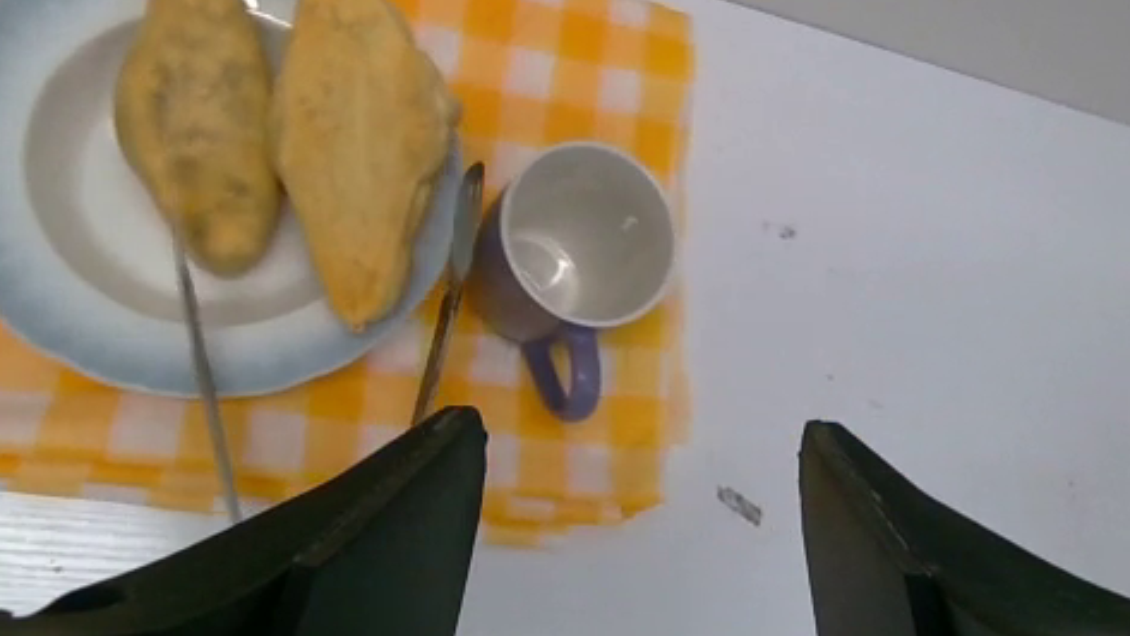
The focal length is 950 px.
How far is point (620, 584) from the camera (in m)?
0.486
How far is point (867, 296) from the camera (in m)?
0.591
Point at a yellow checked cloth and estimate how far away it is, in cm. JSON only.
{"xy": [548, 56], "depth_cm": 50.3}
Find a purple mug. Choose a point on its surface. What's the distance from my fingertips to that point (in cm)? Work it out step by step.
Where the fingertips would meet: at (635, 433), depth ≈ 14.9 cm
Purple mug: at (574, 241), depth ≈ 45.1 cm
Ahead = object depth - fingertip depth = 45.1 - 14.9 = 30.2 cm
Right of the fingertips ≈ -4.1 cm
Down from the fingertips ≈ -5.8 cm
Straight-line distance = sqrt(ahead^2 + right^2 + down^2) = sqrt(30.2^2 + (-4.1)^2 + (-5.8)^2) = 31.0 cm
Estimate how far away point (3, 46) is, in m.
0.371
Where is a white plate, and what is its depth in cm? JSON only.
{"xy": [53, 229], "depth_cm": 37.8}
